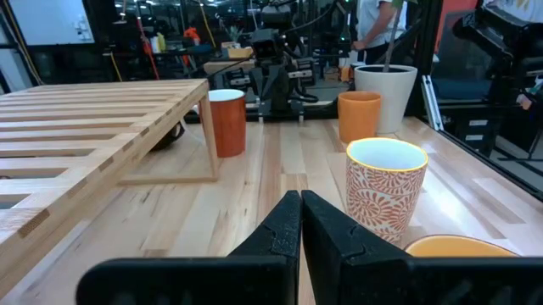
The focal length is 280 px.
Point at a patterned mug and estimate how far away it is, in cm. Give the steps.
Pixel: (393, 177)
Endpoints: (347, 177), (417, 197)
Span in pixels = √((417 - 347)² + (197 - 177)²) = 73 px
Actual span ≈ 8.1 cm
Depth = focal length · actual span / span in pixels = 280 · 8.1 / 73 = 31.1 cm
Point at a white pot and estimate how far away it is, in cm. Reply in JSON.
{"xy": [393, 84], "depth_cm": 62.5}
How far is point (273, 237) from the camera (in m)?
0.067
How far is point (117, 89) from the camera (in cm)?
38.3
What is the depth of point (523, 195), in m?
0.426
